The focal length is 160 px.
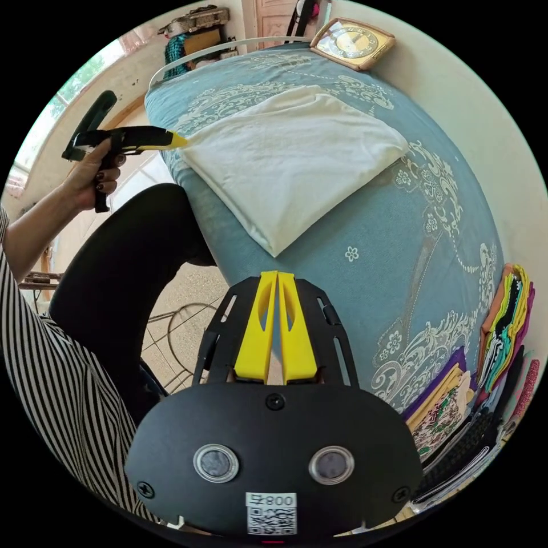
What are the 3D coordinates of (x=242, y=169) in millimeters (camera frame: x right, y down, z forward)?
(-69, -223, 277)

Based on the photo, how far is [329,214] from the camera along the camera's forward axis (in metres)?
0.305

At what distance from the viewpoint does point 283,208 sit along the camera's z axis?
0.278 m

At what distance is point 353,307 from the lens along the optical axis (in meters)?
0.293

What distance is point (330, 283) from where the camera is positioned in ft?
0.971

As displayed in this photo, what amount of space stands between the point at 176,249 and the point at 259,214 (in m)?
0.200

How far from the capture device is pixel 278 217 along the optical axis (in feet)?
0.896

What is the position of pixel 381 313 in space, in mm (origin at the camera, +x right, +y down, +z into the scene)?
(218, 70, 290)

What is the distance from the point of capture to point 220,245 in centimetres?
29.5

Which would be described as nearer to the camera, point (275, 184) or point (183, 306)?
point (275, 184)

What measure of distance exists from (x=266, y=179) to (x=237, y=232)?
12.2 cm

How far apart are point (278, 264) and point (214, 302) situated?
806mm

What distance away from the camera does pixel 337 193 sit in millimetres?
292

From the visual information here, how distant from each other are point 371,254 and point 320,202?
5.94 inches

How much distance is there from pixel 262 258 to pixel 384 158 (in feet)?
1.396

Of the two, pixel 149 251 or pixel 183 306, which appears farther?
pixel 183 306

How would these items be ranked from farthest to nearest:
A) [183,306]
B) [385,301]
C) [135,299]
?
[183,306], [385,301], [135,299]

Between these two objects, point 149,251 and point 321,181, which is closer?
point 149,251

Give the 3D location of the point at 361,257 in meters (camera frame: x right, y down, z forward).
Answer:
(0.173, -0.046, 0.301)

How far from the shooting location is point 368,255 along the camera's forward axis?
301 millimetres

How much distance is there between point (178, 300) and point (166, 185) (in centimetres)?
89.4

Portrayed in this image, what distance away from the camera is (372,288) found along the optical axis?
0.294 meters

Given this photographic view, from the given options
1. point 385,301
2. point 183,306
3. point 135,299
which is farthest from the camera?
point 183,306
